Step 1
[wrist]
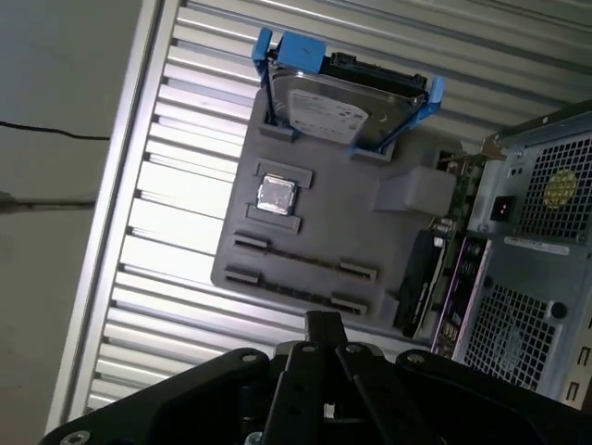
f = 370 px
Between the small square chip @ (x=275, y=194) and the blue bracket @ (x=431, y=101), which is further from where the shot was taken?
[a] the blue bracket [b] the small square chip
b
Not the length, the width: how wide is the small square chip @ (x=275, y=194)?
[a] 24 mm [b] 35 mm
b
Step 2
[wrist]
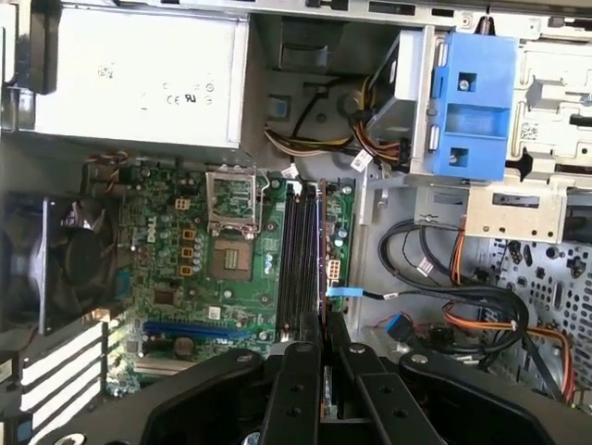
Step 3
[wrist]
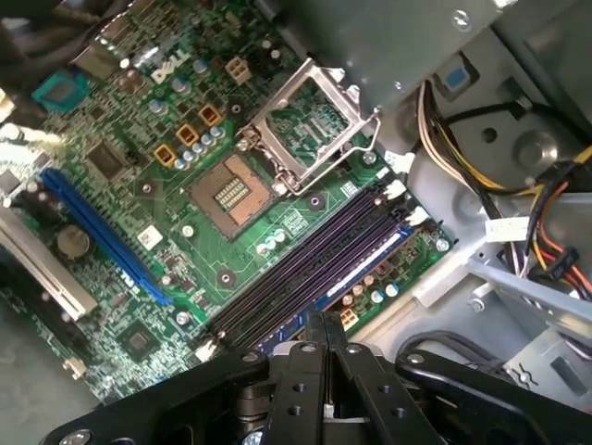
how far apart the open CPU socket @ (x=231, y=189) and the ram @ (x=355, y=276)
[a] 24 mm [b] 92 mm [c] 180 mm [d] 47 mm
b
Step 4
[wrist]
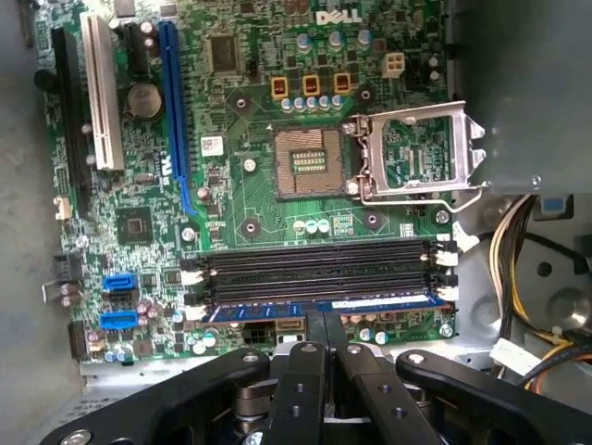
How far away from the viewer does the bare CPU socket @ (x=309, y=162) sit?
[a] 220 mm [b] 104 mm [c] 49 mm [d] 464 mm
a
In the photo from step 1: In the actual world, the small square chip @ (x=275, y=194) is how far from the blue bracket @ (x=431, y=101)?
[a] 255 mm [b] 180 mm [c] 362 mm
b
